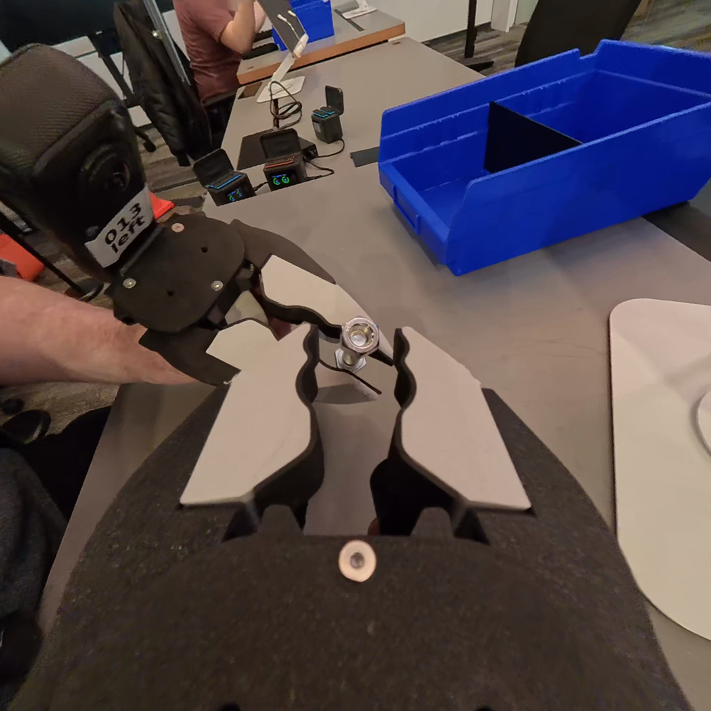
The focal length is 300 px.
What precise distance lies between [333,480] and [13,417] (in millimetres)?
1780

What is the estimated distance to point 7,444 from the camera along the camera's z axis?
0.400m

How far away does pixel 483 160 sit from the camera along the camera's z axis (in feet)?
1.355

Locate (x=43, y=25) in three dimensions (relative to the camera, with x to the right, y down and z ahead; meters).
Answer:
(-2.365, -2.500, 2.259)

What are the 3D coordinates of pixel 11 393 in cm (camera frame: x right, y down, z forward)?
(-164.8, 18.4, 142.9)

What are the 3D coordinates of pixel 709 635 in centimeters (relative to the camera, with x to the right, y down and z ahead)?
(16.6, 13.1, 14.0)

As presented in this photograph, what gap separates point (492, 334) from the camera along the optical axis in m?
0.264

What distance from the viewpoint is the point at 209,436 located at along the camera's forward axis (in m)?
0.074

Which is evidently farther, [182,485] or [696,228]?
[696,228]

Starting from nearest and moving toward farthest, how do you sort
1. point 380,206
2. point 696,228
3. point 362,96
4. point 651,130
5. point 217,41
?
point 651,130 → point 696,228 → point 380,206 → point 362,96 → point 217,41

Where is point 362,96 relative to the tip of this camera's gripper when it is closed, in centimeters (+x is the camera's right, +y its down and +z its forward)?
(2.1, -77.3, 76.0)

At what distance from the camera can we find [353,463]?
220 mm

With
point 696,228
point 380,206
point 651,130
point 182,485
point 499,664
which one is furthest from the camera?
point 380,206

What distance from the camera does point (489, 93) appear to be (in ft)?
1.187

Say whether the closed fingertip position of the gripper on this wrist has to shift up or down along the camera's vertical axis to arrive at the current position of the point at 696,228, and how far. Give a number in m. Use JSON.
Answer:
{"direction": "up", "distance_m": 0.114}

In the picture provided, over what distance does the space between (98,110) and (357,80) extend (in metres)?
1.262

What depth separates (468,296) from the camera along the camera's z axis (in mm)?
296

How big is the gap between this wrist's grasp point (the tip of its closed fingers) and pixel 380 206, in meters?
0.350

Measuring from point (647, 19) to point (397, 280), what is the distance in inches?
192.56

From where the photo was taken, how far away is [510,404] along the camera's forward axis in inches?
8.85

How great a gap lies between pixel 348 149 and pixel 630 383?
71.6cm

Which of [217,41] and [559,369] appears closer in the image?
[559,369]

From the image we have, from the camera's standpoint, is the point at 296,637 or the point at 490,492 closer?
the point at 296,637

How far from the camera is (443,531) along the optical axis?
56mm

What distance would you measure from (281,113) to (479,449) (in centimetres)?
118.7

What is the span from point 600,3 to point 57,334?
1.315 metres

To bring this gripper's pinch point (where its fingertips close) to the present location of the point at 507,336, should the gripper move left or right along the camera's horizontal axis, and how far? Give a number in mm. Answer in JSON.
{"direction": "right", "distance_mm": 132}
